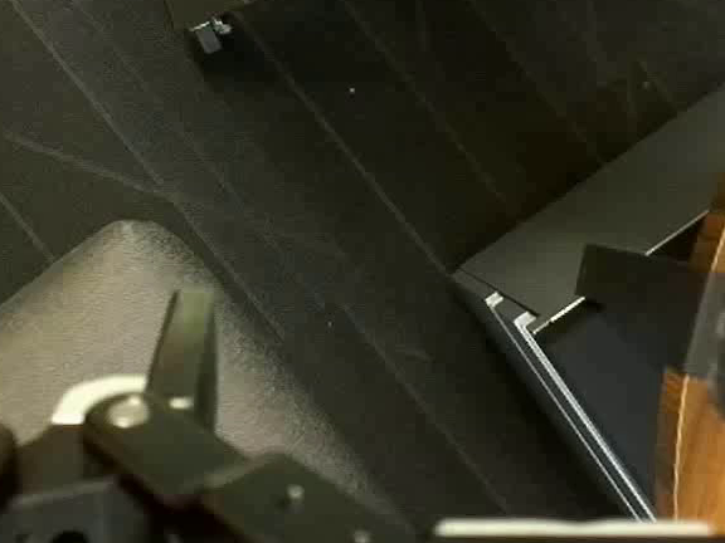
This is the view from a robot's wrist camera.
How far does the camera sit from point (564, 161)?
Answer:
About 1.385 m from the camera.
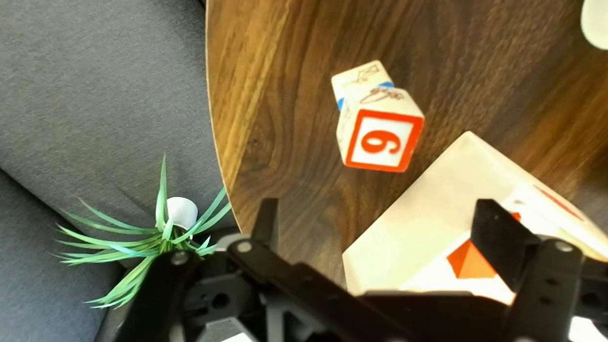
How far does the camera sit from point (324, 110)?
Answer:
About 0.216 m from the camera.
